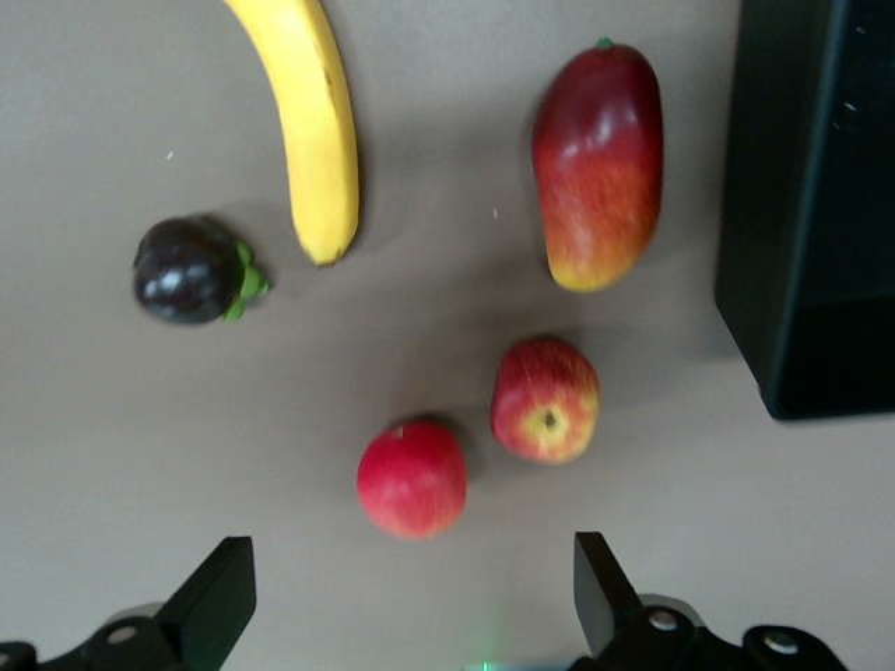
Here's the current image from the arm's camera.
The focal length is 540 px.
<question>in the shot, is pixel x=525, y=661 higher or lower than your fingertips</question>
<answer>Lower</answer>
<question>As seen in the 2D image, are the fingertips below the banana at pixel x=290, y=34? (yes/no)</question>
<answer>Yes</answer>
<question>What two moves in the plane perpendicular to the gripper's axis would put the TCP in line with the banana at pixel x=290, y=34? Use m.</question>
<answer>Left: 0.064 meters, up: 0.195 meters</answer>
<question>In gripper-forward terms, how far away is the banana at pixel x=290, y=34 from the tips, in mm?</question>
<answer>99 millimeters</answer>
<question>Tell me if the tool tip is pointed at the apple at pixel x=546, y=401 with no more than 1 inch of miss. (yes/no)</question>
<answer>No</answer>
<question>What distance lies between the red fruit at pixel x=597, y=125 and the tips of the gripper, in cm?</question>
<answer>19.0 centimeters</answer>
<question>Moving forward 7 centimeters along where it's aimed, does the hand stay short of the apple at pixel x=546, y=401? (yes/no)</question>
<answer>Yes</answer>
